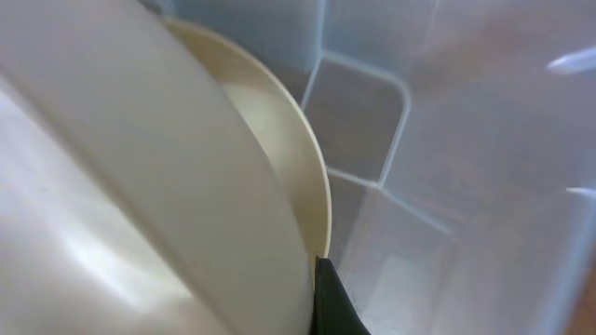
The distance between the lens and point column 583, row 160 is 22 cm.
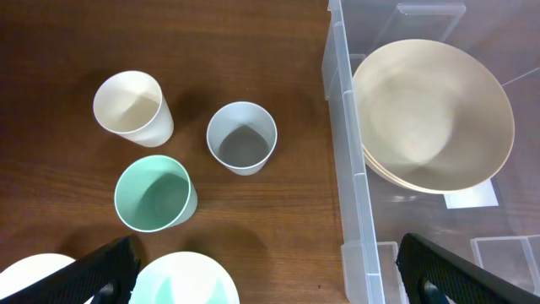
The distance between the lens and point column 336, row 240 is 35 cm.
